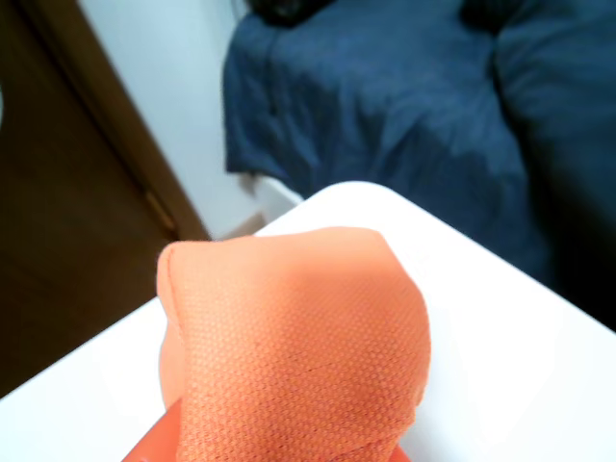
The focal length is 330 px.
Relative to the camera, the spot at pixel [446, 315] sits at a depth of 161 mm.
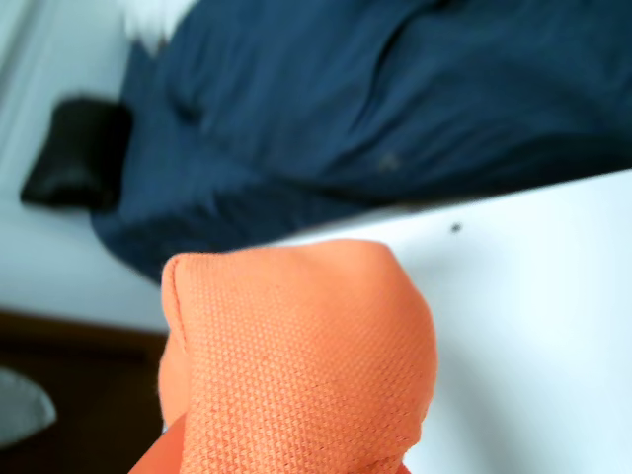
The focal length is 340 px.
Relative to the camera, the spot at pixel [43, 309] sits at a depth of 637 mm.
